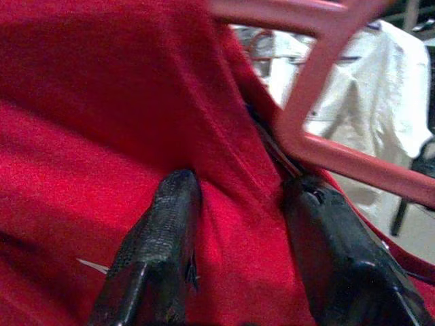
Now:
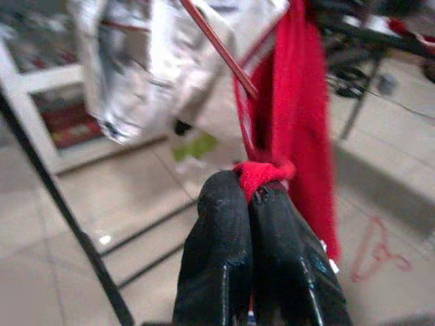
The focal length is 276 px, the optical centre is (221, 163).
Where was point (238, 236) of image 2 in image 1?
on the gripper
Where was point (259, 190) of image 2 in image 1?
on the gripper
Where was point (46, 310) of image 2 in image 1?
out of view
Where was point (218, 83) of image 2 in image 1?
[331, 132]
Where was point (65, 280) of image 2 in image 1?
hidden
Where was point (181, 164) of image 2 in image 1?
hidden
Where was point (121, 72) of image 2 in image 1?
hidden
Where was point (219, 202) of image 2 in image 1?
on the gripper
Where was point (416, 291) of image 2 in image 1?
out of view
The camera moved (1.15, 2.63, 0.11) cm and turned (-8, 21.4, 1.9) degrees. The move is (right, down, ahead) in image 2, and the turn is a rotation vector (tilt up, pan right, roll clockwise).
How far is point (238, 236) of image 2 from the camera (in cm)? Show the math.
Same point in image 1: it moves with the camera, so can't triangulate
Estimated depth ≈ 6.2 cm
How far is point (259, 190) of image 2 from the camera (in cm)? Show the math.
Same point in image 1: it moves with the camera, so can't triangulate
Estimated depth ≈ 7.6 cm
